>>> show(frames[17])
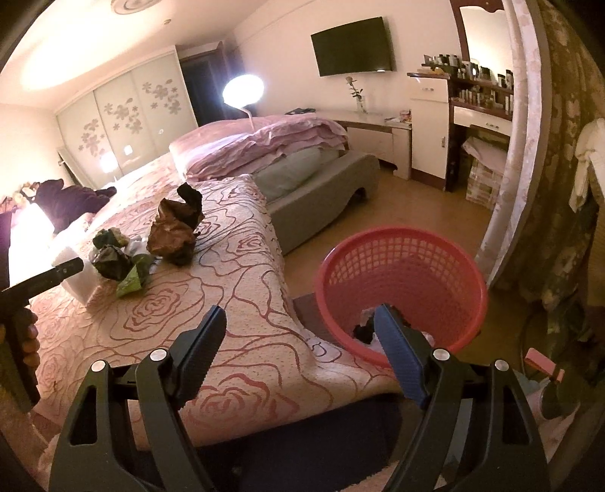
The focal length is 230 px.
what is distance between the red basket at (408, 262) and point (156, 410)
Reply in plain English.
My estimate is 13.7 inches.
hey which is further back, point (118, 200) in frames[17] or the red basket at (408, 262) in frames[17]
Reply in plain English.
Point (118, 200) in frames[17], it's more distant.
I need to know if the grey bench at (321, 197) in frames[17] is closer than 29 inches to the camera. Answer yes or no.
no
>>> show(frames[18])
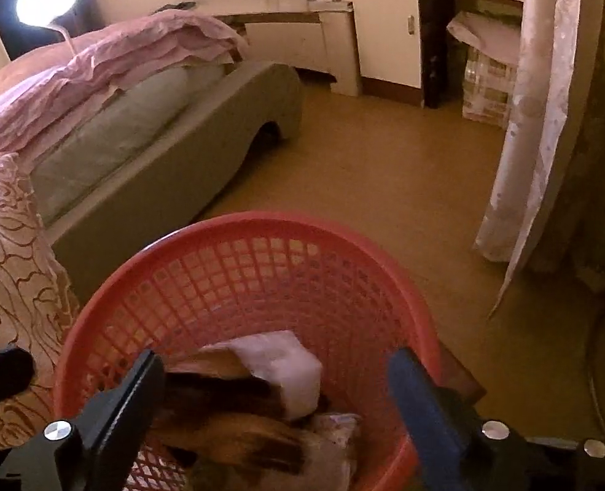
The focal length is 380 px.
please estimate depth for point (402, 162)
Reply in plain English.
Roughly 46.3 inches.
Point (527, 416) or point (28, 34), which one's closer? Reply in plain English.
That's point (527, 416).
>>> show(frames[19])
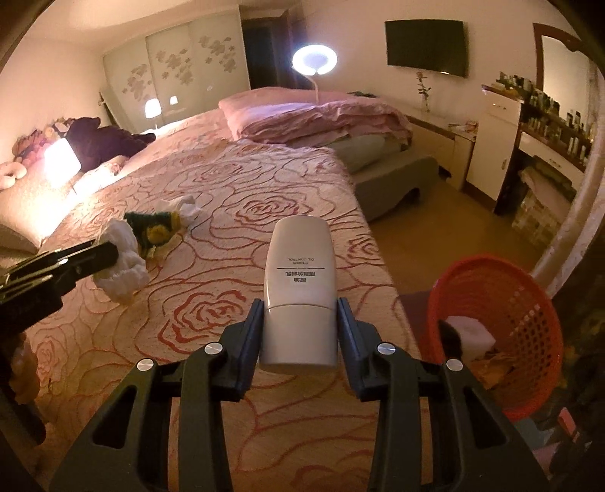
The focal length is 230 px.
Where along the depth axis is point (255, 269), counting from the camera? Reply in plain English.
Its depth is about 7.5 inches.
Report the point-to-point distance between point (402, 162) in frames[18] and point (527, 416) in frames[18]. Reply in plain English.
They're about 33.5 inches apart.
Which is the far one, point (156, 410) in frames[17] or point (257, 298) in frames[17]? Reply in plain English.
Point (257, 298) in frames[17], it's more distant.
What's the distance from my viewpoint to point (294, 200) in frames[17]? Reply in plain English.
It's 41.4 inches away.
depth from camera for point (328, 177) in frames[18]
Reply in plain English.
It's 46.2 inches away.
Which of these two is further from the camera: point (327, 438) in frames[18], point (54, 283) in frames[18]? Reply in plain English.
Point (54, 283) in frames[18].
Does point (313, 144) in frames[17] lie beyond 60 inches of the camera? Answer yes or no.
no
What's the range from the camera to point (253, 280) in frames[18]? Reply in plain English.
Depth: 10.3 inches.
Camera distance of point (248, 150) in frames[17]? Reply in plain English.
Estimated at 37.5 inches.
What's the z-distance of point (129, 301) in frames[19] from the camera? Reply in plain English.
5.8 inches, roughly.
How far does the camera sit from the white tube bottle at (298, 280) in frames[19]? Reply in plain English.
4.7 inches.
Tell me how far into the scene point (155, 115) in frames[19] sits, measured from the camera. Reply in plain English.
Roughly 71.7 inches.
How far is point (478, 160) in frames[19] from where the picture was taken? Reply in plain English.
It's about 43.3 inches away.
